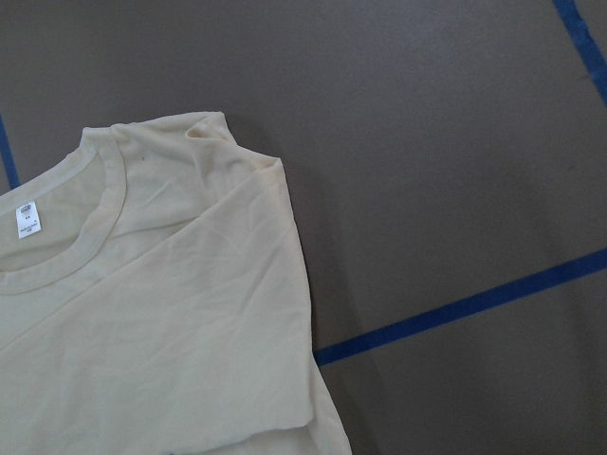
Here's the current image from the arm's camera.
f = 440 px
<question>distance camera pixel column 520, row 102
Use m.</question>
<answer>I'd say 0.253 m.</answer>
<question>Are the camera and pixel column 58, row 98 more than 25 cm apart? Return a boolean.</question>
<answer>True</answer>
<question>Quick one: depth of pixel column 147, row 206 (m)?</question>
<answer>About 0.313 m from the camera.</answer>
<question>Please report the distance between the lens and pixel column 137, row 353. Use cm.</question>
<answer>30.0 cm, roughly.</answer>
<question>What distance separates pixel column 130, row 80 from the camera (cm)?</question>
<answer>Its depth is about 32.5 cm.</answer>
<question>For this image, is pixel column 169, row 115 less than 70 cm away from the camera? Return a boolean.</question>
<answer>True</answer>
